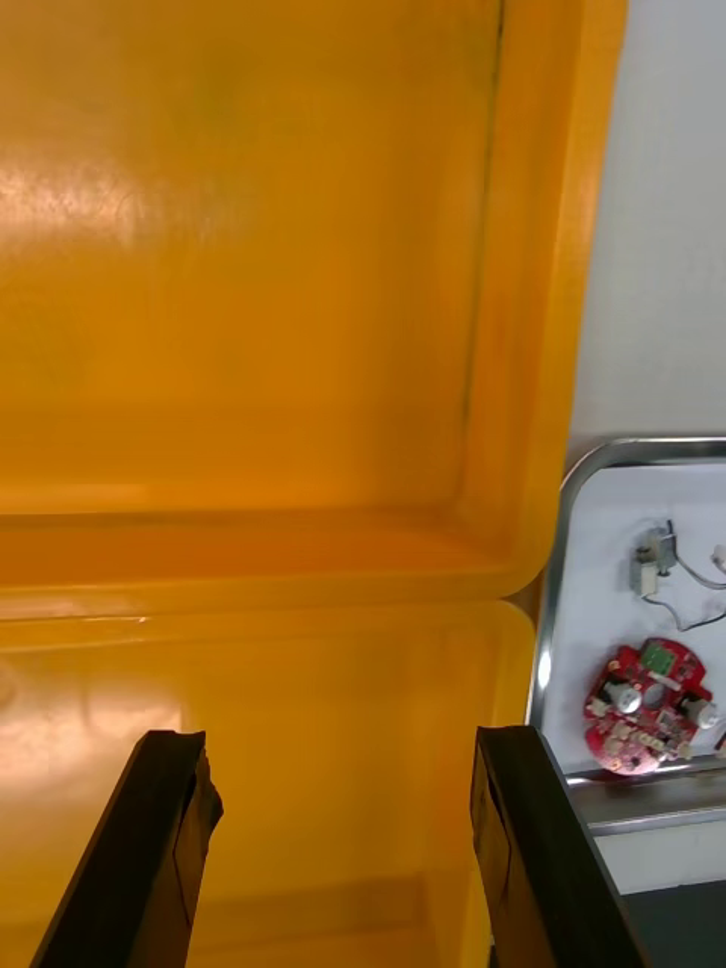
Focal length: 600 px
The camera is 28.4 centimetres above the table.
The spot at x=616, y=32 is 6.5 centimetres above the table.
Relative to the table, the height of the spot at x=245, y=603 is 5.9 centimetres.
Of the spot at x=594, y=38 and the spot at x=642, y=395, the spot at x=594, y=38 is higher.
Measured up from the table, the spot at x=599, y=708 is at 1.8 centimetres.
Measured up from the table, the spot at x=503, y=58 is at 0.0 centimetres.
